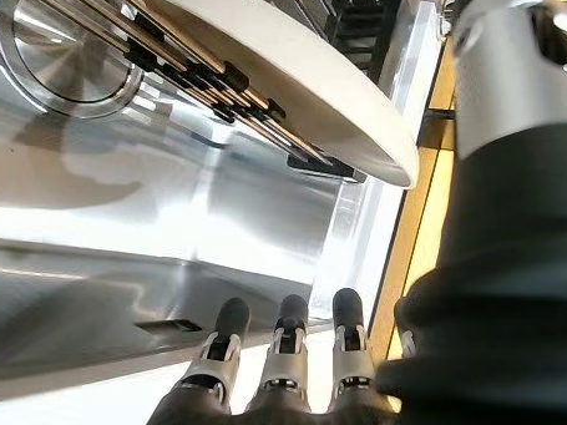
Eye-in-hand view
Out of pixel (263, 45) and pixel (279, 109), which is closer in? Tell me briefly.
Going with pixel (263, 45).

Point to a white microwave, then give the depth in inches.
I can't find the white microwave in this picture.

Judging from the image, how far is pixel (309, 79) from pixel (204, 231)? Answer in inches. No need to be exact. Tell me briefly.
About 15 inches apart.

Give the pixel coordinates of the plate.
(285, 62)

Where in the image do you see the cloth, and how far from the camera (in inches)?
The camera can't see the cloth from here.

